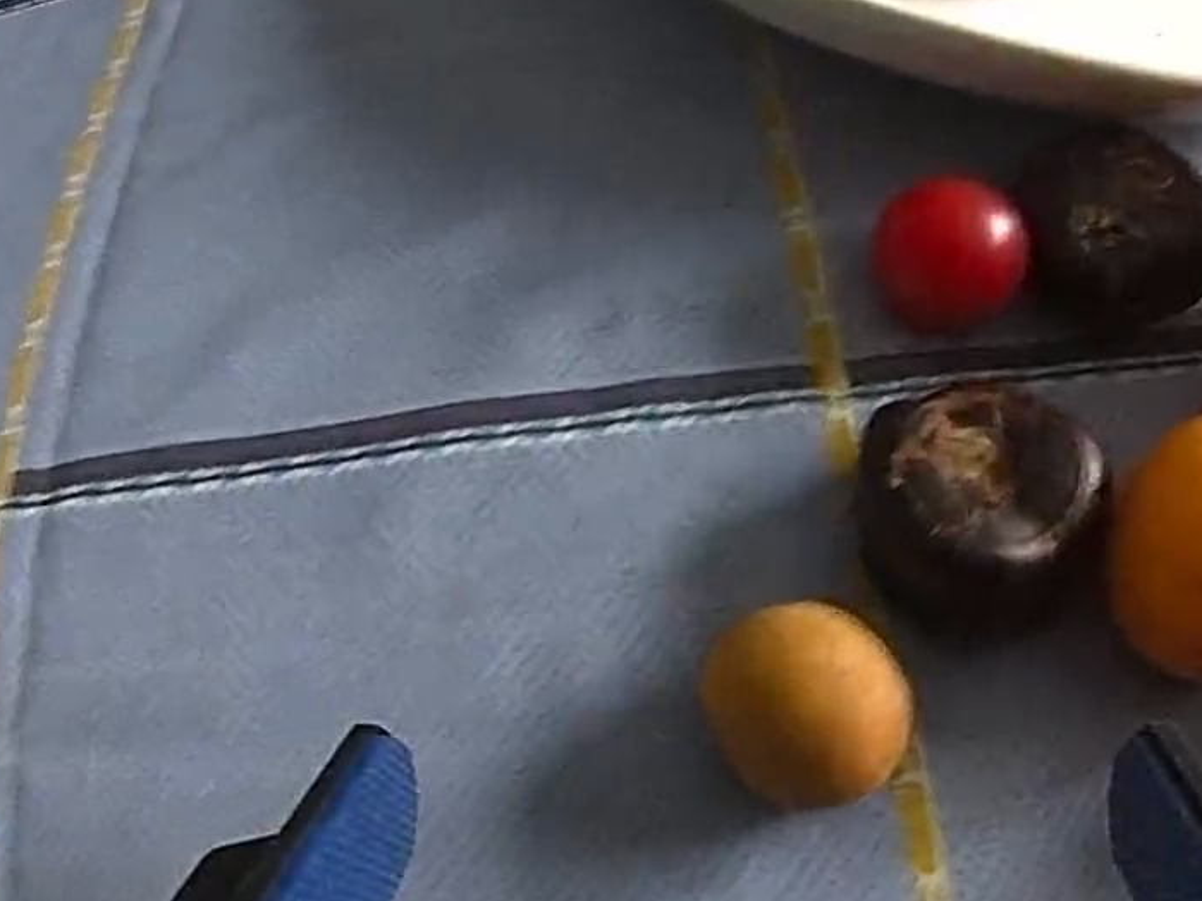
Can you tell how far the red cherry tomato located at (943, 246) is from the camera? I need it in meters.
0.173 m
Does a 0.01 m opening suffice to grasp the red cherry tomato located at (943, 246) across its width?
no
